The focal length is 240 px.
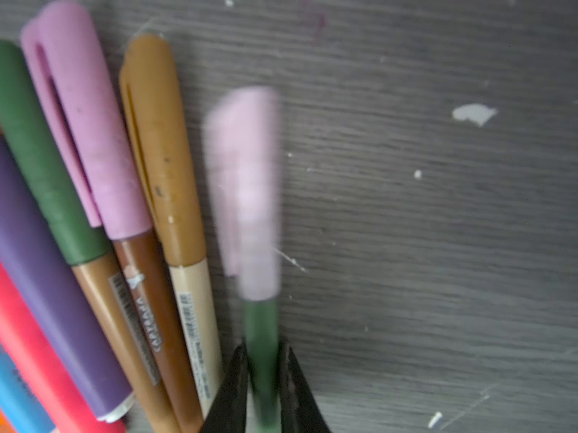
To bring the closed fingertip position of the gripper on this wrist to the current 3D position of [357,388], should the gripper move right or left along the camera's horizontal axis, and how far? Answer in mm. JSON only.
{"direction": "right", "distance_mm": 38}

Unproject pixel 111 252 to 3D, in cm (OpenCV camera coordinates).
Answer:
(-5.9, 1.1, 7.5)

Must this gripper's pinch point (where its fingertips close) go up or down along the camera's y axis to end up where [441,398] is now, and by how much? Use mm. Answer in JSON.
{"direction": "down", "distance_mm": 20}

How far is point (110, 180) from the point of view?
6.4 cm

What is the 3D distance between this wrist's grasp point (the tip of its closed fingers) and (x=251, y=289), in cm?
3.1

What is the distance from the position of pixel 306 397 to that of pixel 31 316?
9.3 centimetres

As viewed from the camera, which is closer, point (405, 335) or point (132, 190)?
point (132, 190)

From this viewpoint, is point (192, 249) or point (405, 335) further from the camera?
point (405, 335)

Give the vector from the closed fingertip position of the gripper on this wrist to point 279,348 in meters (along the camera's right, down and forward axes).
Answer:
(0.006, -0.003, 0.001)

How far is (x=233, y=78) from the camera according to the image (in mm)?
71

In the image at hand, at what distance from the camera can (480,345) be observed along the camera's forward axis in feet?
0.333

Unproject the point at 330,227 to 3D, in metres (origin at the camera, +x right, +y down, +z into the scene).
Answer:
(0.014, 0.004, 0.085)

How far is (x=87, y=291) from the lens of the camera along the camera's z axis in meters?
0.073

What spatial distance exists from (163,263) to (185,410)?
0.184ft

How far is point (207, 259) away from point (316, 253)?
0.039 meters

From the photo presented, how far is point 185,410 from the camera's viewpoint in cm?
8.9

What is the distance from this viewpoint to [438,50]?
0.246ft

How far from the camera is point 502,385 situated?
107 millimetres

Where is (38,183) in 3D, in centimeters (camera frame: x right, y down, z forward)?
(-7.2, -0.9, 6.3)

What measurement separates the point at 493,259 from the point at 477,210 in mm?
19

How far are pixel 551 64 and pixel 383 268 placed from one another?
7.4 centimetres

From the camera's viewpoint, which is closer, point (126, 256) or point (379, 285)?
point (126, 256)

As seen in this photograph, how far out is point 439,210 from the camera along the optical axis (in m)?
0.087

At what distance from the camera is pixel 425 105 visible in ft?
0.257

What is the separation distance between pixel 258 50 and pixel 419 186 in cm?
6.5
